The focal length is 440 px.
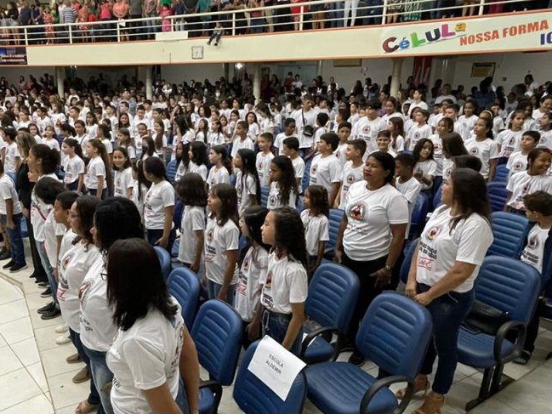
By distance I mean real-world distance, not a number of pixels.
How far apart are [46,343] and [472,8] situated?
30.9 feet

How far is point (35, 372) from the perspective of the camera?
10.6ft

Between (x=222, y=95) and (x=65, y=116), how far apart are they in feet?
15.5

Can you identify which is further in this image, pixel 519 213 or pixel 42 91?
pixel 42 91

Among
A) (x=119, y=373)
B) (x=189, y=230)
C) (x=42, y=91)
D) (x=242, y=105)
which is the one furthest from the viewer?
(x=42, y=91)

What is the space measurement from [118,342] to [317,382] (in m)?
1.45

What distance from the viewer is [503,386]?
3.31 metres

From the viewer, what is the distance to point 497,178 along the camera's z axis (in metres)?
6.69

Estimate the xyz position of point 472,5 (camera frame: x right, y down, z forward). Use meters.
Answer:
(3.59, -3.75, 9.12)

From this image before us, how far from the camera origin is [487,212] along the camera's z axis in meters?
2.78

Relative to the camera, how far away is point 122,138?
20.7 ft

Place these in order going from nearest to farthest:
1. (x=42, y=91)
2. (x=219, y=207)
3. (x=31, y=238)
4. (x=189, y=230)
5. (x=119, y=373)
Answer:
(x=119, y=373)
(x=219, y=207)
(x=189, y=230)
(x=31, y=238)
(x=42, y=91)

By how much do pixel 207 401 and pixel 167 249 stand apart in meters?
2.09

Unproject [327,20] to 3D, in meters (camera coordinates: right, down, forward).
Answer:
(1.07, -4.29, 10.80)

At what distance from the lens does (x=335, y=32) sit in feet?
34.6

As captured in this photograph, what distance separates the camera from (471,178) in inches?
107

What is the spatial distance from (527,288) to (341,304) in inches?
49.1

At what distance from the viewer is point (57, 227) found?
301 cm

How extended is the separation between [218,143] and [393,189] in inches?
222

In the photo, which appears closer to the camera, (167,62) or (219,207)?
(219,207)

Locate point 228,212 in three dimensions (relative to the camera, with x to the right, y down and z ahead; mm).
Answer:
(-374, 53, 3227)

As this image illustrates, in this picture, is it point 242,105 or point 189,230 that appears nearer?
point 189,230

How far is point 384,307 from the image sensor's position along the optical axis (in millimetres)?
2701
